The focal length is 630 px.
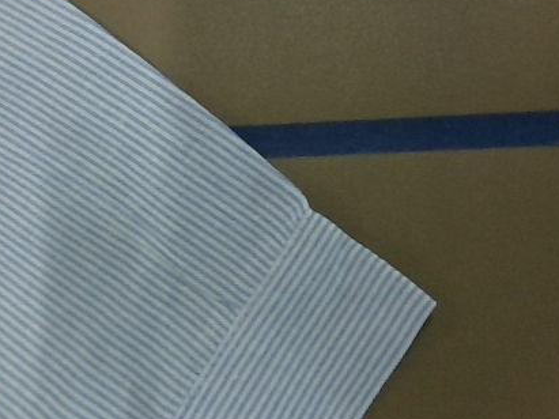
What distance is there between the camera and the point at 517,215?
0.179 metres

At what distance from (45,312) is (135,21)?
91 millimetres

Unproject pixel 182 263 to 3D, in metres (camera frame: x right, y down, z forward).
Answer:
(-0.028, 0.016, 0.183)

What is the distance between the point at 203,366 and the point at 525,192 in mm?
103

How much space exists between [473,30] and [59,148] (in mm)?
126

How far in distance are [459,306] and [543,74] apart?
0.070 metres

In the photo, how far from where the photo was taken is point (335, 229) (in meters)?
0.179

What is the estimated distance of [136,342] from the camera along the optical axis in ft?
0.600

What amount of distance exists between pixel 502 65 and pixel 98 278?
132 millimetres

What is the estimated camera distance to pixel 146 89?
0.185 m

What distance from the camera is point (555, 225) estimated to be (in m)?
0.178

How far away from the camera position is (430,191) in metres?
0.180

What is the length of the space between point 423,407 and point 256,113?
0.095 metres

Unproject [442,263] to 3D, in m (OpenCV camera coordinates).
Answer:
(0.046, 0.015, 0.180)

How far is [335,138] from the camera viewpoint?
18.2cm

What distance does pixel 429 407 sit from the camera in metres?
0.180

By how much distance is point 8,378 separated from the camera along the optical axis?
184 mm

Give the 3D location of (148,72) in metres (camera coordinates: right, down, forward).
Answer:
(-0.039, -0.041, 0.185)
